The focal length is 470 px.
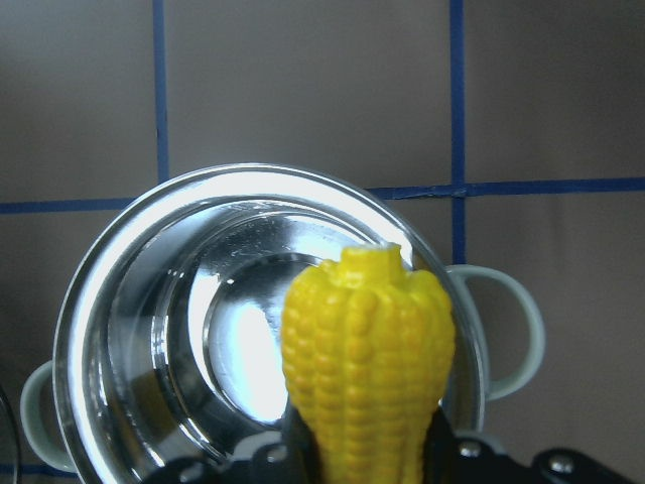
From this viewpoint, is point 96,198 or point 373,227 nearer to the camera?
point 373,227

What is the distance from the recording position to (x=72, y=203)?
414mm

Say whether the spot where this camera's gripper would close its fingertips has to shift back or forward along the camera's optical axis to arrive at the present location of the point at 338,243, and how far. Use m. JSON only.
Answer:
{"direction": "forward", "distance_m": 0.148}

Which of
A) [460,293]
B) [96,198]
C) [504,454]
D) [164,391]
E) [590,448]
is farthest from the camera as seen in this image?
[96,198]

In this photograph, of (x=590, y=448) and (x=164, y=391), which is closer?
(x=164, y=391)

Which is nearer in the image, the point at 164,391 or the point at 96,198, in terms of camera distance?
the point at 164,391

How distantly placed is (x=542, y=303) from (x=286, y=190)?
0.754ft

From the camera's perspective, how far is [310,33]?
0.378m

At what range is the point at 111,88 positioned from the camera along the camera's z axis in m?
0.404

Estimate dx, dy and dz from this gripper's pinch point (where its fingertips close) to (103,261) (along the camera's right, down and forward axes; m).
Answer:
(-0.137, -0.048, 0.104)

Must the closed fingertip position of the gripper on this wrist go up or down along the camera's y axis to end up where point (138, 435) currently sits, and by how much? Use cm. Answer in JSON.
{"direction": "down", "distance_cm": 6.1}

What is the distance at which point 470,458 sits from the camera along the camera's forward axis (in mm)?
109

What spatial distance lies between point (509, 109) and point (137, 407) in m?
0.338

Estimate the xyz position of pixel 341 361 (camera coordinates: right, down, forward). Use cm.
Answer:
(0.4, 3.0, 12.0)

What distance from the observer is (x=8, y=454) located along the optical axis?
0.429 m

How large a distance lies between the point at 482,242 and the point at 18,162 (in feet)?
1.340

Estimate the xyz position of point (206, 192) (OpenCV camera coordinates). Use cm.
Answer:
(-6.4, -2.8, 25.5)

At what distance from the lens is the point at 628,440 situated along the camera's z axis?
1.153ft

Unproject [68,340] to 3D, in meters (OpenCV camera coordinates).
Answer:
(-0.148, 0.056, 0.269)

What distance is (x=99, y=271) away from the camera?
265mm

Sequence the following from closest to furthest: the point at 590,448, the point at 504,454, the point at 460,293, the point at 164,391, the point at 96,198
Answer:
the point at 504,454, the point at 460,293, the point at 164,391, the point at 590,448, the point at 96,198

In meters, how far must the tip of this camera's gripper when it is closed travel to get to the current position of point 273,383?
0.196

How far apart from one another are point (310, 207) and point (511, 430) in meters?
0.253

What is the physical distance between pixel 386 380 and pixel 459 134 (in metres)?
0.286

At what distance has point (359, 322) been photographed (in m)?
0.118

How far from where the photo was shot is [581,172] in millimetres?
351

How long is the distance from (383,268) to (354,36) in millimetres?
301
